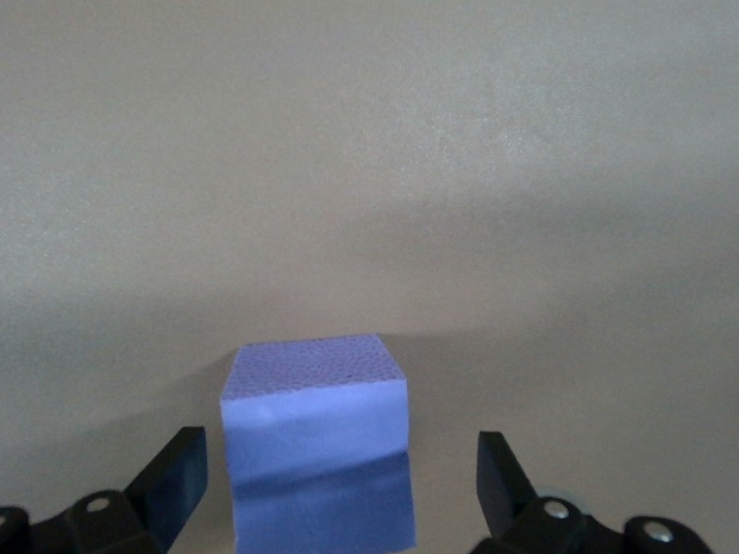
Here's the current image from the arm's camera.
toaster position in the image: Not in frame
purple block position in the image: (317,457)
